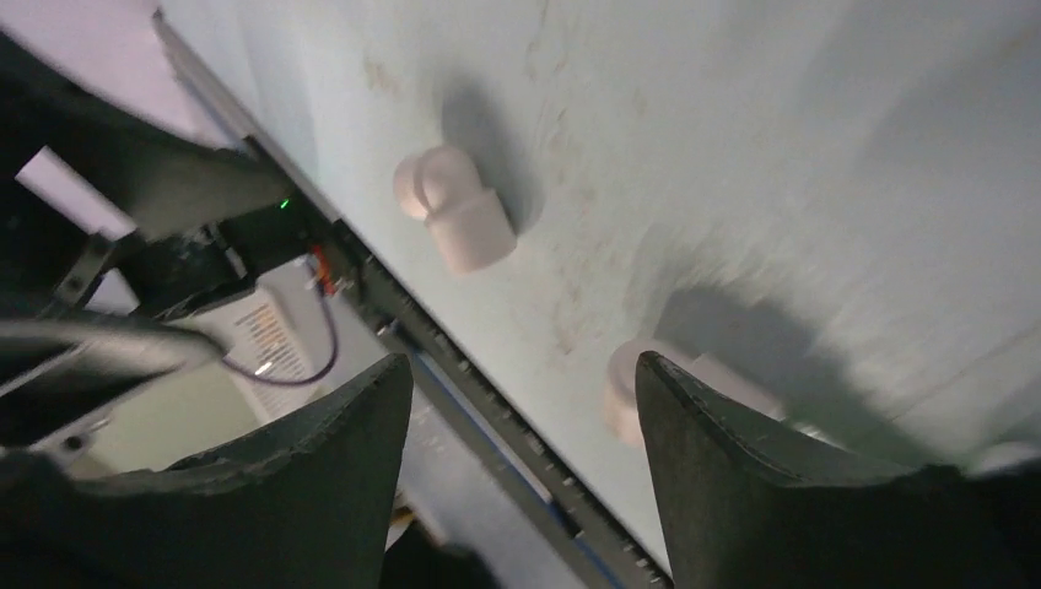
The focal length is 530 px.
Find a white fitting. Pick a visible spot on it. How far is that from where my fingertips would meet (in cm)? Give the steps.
Where the fingertips would meet: at (522, 358), depth ≈ 14.9 cm
White fitting: at (446, 199), depth ≈ 24.6 cm
Ahead = object depth − fingertip depth = 24.6 − 14.9 = 9.7 cm
Right of the fingertips ≈ -3.6 cm
Down from the fingertips ≈ -6.2 cm
Straight-line distance = √(ahead² + right² + down²) = √(9.7² + (-3.6)² + (-6.2)²) = 12.1 cm
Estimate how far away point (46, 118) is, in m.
0.192
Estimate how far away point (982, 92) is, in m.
0.110
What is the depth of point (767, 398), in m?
0.193
